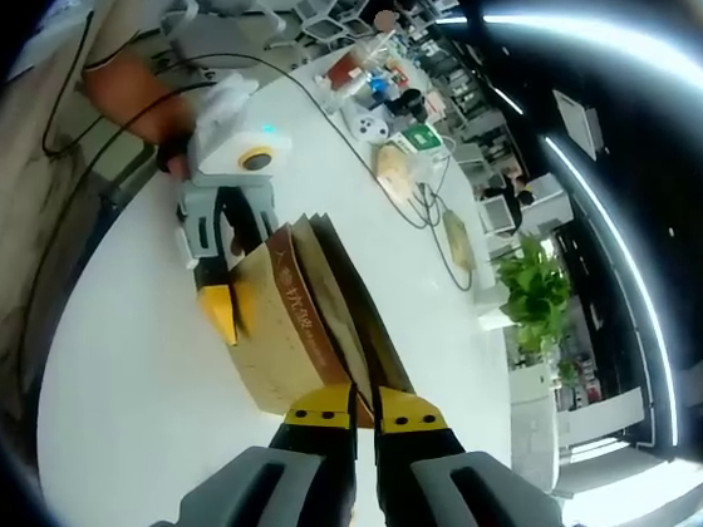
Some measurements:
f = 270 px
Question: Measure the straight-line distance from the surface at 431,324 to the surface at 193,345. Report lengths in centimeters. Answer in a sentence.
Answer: Measured in 3D, the distance from the surface at 431,324 to the surface at 193,345 is 45.3 cm.

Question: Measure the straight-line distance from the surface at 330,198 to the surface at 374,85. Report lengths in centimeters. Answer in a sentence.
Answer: Measured in 3D, the distance from the surface at 330,198 to the surface at 374,85 is 47.9 cm.

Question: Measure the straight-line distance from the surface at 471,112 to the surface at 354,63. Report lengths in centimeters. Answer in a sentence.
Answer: Measured in 3D, the distance from the surface at 471,112 to the surface at 354,63 is 584.3 cm.

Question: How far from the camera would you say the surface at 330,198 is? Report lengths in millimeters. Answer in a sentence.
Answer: The distance between the lens and the surface at 330,198 is 428 mm.

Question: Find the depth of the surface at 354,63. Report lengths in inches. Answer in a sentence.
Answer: Relative to the camera, the surface at 354,63 sits at a depth of 20.6 in.

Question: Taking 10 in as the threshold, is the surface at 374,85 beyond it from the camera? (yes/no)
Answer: yes

